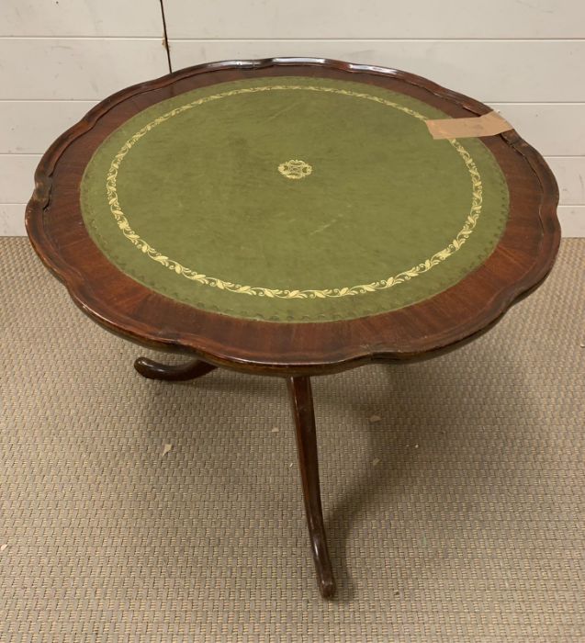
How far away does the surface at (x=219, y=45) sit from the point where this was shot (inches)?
63.7
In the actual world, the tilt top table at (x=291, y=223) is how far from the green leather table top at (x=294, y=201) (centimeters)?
4.3
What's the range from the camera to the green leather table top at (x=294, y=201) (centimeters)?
118.5
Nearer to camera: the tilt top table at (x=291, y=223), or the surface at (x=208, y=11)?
tilt top table at (x=291, y=223)
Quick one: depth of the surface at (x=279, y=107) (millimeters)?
1347
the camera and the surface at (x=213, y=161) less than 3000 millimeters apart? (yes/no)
yes
